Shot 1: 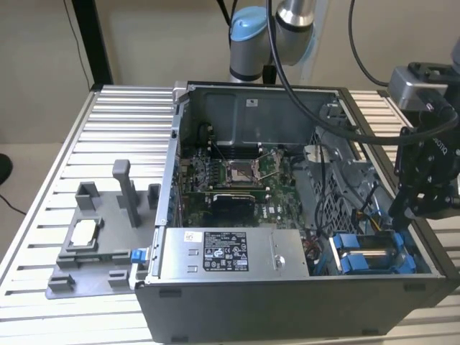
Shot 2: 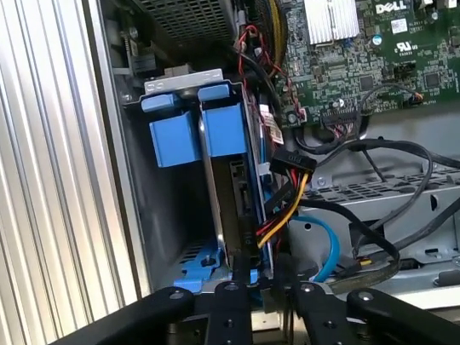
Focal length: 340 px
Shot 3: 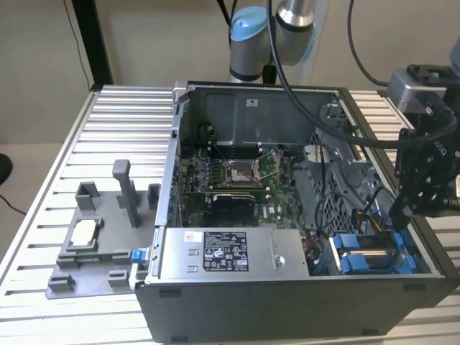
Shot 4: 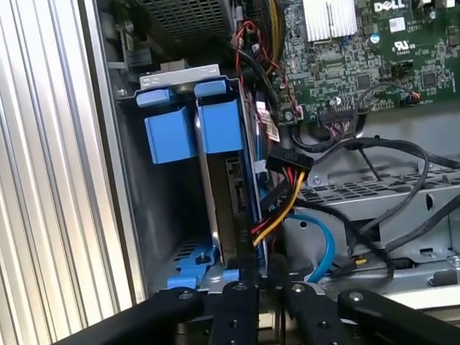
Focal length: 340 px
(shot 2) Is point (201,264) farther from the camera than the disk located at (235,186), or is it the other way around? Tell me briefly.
Point (201,264), by depth.
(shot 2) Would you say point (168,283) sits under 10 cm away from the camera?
No.
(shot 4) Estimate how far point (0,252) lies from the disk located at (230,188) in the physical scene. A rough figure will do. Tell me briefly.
Around 33 cm, point to point.
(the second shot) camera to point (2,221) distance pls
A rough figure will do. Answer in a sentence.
The camera is 39 cm from point (2,221).
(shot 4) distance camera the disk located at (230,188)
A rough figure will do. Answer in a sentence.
I'd say 19 cm.
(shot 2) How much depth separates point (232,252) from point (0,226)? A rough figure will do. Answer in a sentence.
The gap is 19 cm.
